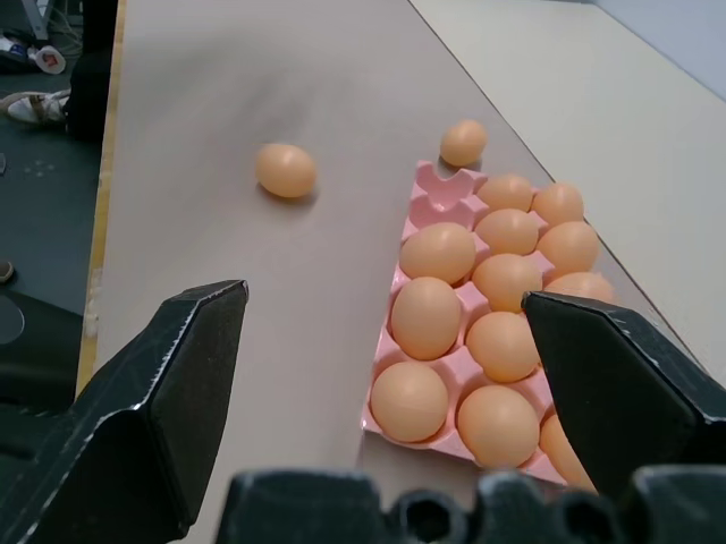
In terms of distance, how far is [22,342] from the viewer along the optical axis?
0.400 meters

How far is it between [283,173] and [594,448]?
0.286 m

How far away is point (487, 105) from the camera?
50.3 cm

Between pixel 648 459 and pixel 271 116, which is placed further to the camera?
pixel 271 116

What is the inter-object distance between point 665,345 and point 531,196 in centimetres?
29.4

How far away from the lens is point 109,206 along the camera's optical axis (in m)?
0.327

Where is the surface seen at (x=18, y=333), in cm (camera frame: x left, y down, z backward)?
(30.6, 5.8, -40.1)

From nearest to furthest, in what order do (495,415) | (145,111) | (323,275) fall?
(495,415), (323,275), (145,111)

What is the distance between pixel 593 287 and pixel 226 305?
25.1 cm

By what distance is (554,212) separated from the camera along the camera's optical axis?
33.3cm

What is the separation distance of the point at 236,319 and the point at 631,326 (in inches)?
2.88

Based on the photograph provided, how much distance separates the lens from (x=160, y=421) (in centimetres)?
5.8

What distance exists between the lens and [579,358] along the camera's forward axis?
0.081 metres

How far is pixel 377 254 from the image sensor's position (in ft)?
1.082

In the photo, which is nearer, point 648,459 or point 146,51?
point 648,459

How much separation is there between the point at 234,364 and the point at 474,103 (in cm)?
48.6

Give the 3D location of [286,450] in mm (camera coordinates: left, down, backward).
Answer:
(36, 92, -227)

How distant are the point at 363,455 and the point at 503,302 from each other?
11.9 centimetres

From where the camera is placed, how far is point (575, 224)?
12.26 inches

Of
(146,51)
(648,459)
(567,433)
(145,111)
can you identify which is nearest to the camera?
(648,459)

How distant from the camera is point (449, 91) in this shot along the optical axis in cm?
51.3

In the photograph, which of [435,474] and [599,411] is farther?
[435,474]

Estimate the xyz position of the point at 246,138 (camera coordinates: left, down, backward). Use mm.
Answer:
(98, -117, -398)
